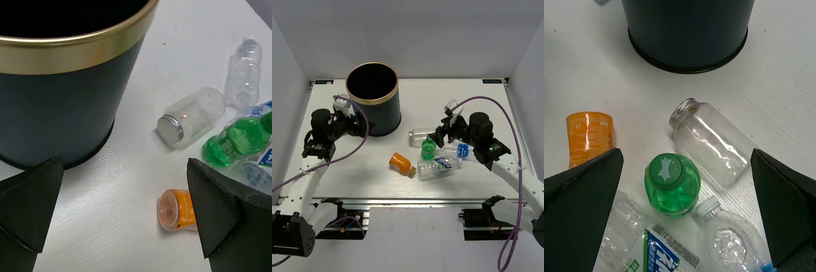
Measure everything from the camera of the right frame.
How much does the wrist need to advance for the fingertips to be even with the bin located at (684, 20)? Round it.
24 cm or so.
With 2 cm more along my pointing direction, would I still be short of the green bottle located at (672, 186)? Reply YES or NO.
NO
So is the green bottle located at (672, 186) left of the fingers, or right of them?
It's left for the green bottle located at (672, 186).
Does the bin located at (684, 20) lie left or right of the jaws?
It's left for the bin located at (684, 20).
